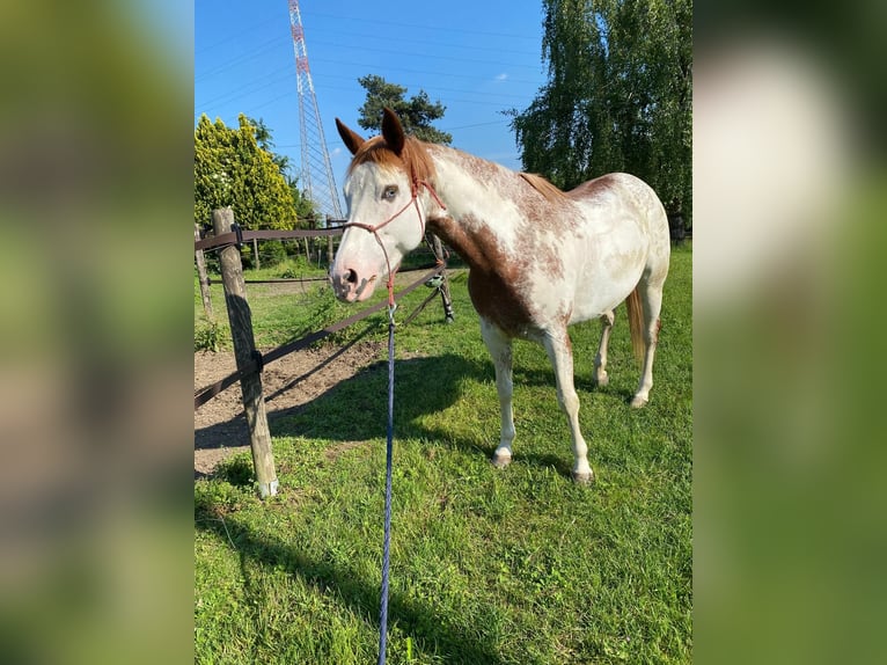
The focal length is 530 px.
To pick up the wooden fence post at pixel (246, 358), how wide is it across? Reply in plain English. The real width of the wooden fence post at pixel (246, 358) is roughly 0.3 ft.
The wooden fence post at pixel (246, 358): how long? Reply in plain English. The physical length of the wooden fence post at pixel (246, 358) comes to roughly 4.3 ft.
